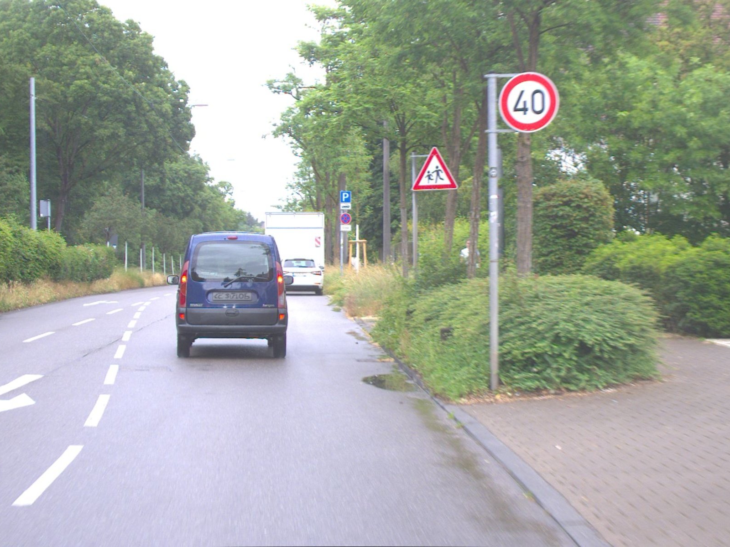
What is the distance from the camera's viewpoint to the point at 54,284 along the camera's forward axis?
165ft

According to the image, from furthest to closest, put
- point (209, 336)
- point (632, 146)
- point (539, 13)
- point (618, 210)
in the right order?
point (632, 146) → point (618, 210) → point (209, 336) → point (539, 13)

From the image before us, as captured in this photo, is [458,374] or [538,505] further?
[458,374]

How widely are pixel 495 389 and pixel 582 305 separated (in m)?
1.25

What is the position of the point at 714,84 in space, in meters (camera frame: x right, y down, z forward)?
(8.74, -4.71, 39.17)

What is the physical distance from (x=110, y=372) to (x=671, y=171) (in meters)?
21.8

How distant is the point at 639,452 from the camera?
1116 centimetres

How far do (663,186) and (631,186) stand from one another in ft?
5.86

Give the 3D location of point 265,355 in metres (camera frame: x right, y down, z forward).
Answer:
(-1.45, 1.19, 22.78)

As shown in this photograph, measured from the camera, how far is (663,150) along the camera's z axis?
127 feet

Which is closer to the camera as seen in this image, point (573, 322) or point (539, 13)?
point (573, 322)

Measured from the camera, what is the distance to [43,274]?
163 ft

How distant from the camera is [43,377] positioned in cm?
1898

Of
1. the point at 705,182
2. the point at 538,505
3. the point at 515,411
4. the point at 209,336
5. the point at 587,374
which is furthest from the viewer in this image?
the point at 705,182

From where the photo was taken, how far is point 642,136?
3943cm

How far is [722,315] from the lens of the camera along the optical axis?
72.5ft

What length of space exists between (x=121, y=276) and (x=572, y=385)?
2225 inches

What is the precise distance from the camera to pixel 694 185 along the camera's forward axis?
3783cm

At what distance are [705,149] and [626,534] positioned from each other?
30870 mm

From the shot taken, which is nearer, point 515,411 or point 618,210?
point 515,411

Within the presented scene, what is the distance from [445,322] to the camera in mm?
21279

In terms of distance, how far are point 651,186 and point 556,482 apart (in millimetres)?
30722

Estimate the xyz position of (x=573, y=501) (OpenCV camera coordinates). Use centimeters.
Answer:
(125, 136, 937)
